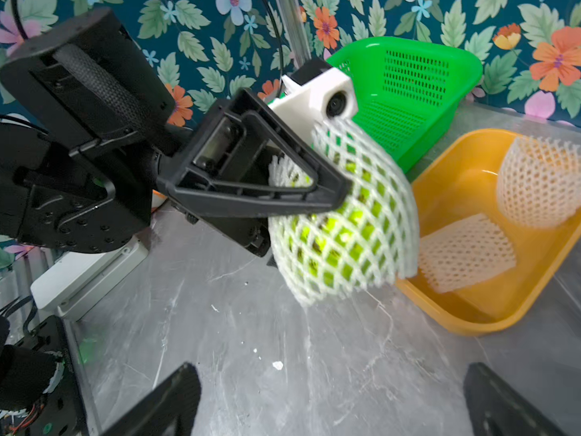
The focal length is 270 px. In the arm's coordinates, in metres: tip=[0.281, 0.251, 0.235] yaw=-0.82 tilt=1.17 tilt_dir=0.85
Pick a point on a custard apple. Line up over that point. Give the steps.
Custard apple: pixel (342, 235)
Going straight down, the gripper lands at: (376, 434)
Offset right in the picture ≈ 0.008 m (measured parallel to the ground, though from here the point appears left of the landing spot)
Offset up in the picture ≈ 0.054 m
Picture right, in the arm's axes = (cos(yaw), sin(yaw)) = (cos(-0.82), sin(-0.82)) = (0.682, -0.731)
Picture up, in the arm's axes = (-sin(yaw), cos(yaw)) = (0.731, 0.682)
Move = offset right × picture right + offset up × picture up = 0.008 × (0.682, -0.731) + 0.054 × (0.731, 0.682) = (0.045, 0.031) m
Target = tip + move = (0.281, 0.251) + (0.045, 0.031) = (0.326, 0.282) m
Length of the move = √(0.045² + 0.031²) = 0.055 m
Lined up to begin with (within 0.02 m)? 0.055 ≥ 0.02, so no
